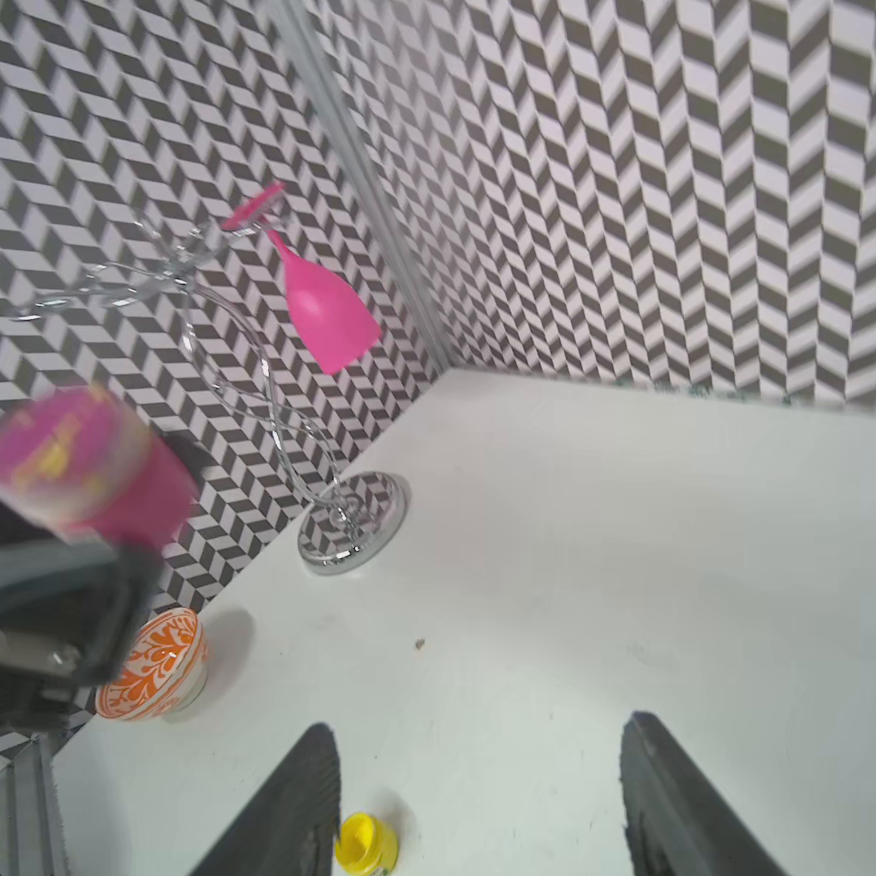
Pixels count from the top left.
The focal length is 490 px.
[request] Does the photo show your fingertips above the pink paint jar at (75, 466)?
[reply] no
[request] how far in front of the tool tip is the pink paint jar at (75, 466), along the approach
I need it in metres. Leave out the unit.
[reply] 0.045
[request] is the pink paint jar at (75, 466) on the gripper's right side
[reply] no
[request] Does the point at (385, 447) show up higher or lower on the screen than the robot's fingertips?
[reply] higher
